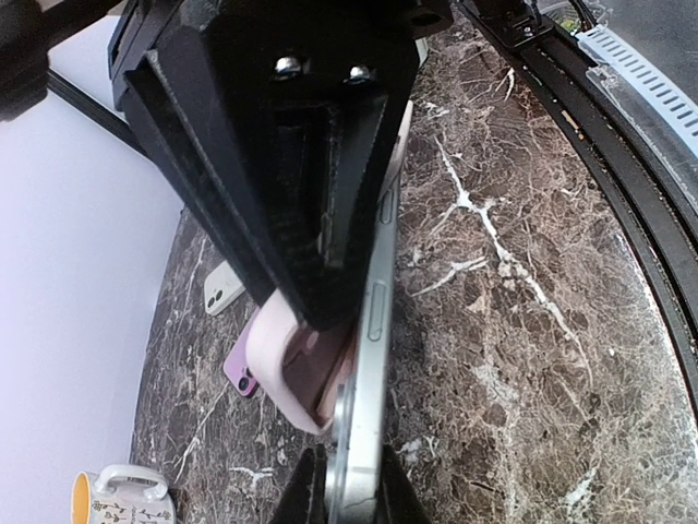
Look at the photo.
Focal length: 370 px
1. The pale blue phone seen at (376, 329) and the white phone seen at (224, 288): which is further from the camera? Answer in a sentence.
Between the pale blue phone seen at (376, 329) and the white phone seen at (224, 288), the greater distance from the camera belongs to the white phone.
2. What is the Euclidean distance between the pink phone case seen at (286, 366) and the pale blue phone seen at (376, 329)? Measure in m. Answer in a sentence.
The distance separating the pink phone case seen at (286, 366) and the pale blue phone seen at (376, 329) is roughly 0.025 m.
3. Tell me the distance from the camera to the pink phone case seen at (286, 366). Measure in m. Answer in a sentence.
From the lens, the pink phone case seen at (286, 366) is about 0.094 m away.
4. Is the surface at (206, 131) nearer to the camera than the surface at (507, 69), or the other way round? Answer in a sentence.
For the surface at (507, 69) versus the surface at (206, 131), closer to the camera is the surface at (206, 131).
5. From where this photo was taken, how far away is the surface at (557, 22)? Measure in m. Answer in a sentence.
From the lens, the surface at (557, 22) is about 0.335 m away.
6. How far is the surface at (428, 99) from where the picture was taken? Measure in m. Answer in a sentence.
Along the camera's viewing axis, the surface at (428, 99) is 0.425 m out.
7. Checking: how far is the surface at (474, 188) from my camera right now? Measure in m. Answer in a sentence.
The photo places the surface at (474, 188) at a depth of 0.321 m.
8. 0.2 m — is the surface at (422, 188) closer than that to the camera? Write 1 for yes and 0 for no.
0
